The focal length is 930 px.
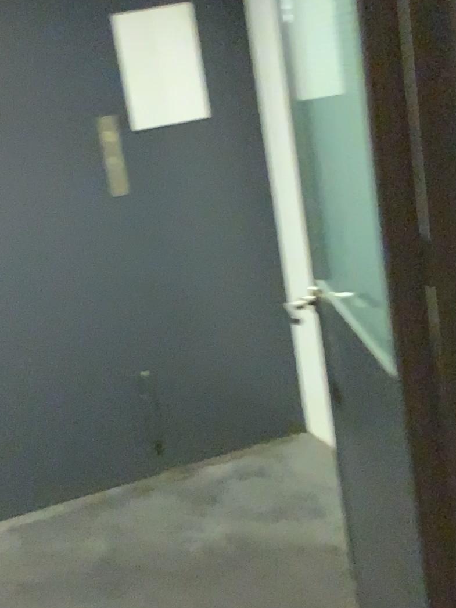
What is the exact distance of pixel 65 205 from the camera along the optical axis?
3.51 metres

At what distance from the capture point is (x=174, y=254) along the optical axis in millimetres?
3693

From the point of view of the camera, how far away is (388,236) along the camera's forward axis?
140 centimetres

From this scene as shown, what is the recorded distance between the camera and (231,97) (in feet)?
12.0

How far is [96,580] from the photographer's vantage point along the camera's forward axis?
306cm

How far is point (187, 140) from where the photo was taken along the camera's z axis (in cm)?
362

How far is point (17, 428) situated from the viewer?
11.9 feet

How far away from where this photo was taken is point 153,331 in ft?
12.2

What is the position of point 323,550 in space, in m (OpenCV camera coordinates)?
(0.31, 0.81, 3.05)

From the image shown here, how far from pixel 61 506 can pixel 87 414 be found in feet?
1.22

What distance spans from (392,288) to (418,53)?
1.22 feet

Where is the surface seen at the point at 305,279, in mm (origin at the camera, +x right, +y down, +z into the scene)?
(313, -97, 3774)

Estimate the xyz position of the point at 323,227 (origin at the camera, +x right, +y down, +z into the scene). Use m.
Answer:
(0.38, -0.31, 3.74)

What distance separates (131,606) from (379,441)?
146 centimetres

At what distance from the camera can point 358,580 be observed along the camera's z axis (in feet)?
6.65
